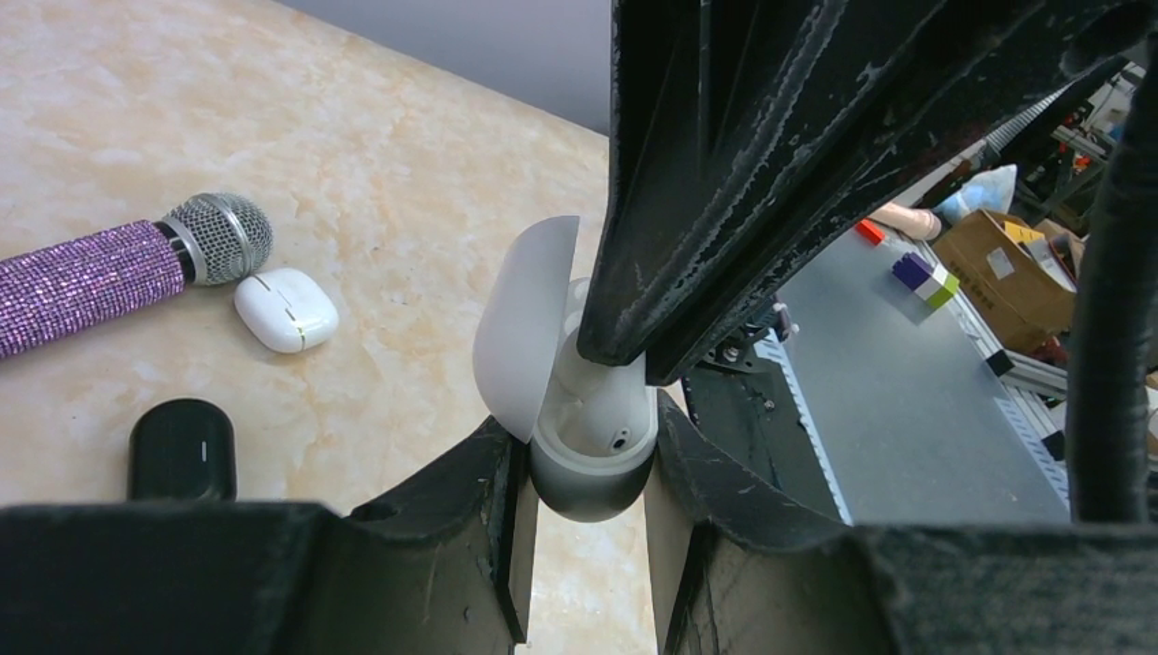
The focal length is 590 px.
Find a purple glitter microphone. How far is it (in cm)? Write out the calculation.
Position in the image: (86, 280)
Edge pixels: (113, 228), (140, 307)
Apparent size = √((140 - 113)² + (307 - 228)²) = 83 px
Actual size ≈ 4.0 cm
Distance from the camera = focal length · actual size / apparent size = 590 · 4.0 / 83 = 28.4 cm
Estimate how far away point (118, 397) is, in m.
0.279
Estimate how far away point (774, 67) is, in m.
0.073
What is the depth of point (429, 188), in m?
0.492
